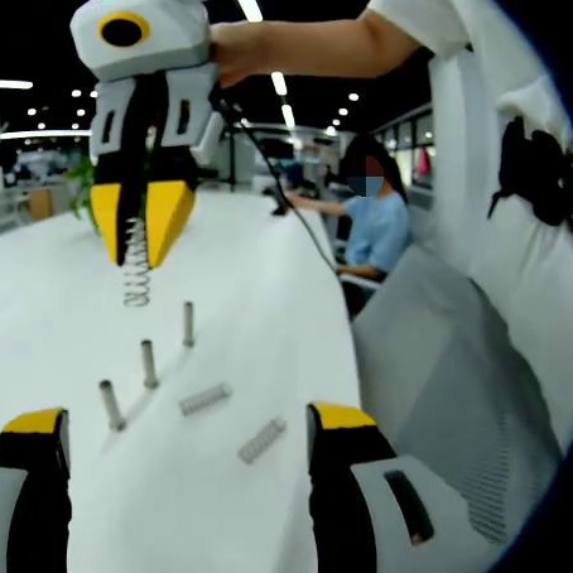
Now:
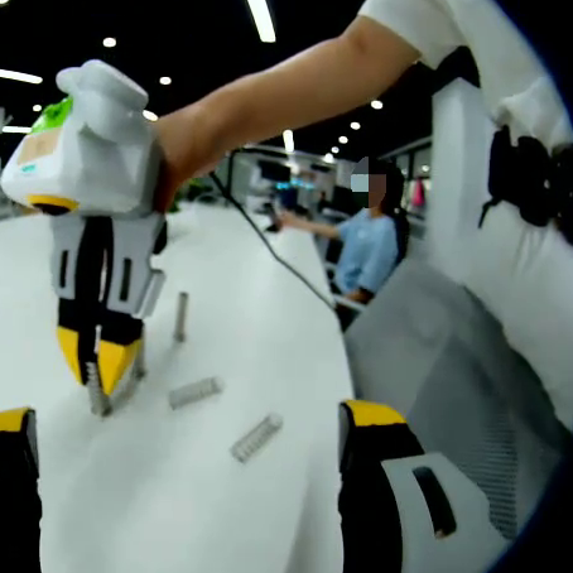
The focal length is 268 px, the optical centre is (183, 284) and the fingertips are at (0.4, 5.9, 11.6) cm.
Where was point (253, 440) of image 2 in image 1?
[259, 442]
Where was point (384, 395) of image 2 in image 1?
[389, 392]
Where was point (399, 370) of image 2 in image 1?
[403, 366]
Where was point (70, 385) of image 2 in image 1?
[89, 401]
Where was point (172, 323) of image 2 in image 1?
[181, 332]
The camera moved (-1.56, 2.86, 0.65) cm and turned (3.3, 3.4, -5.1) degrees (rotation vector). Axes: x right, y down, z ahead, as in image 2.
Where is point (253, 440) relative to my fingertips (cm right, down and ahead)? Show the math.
In image 1: (259, 442)
Lens distortion: too large to triangulate
Depth ≈ 18.6 cm
Right of the camera ≈ 5.7 cm
Down from the camera ≈ 12.6 cm
From the fingertips = (right, down, depth) - fingertips = (5.7, 12.6, 18.6) - (0.4, 5.9, 11.6) = (5.3, 6.7, 7.0) cm
Is that point where the fingertips would close? no
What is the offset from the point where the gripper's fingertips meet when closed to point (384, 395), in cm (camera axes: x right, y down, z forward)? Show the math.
In image 1: (389, 392)
Lens distortion: too large to triangulate
Depth ≈ 21.4 cm
Right of the camera ≈ 22.1 cm
Down from the camera ≈ 12.1 cm
From the fingertips = (right, down, depth) - fingertips = (22.1, 12.1, 21.4) - (0.4, 5.9, 11.6) = (21.7, 6.2, 9.8) cm
Is that point where the fingertips would close? no
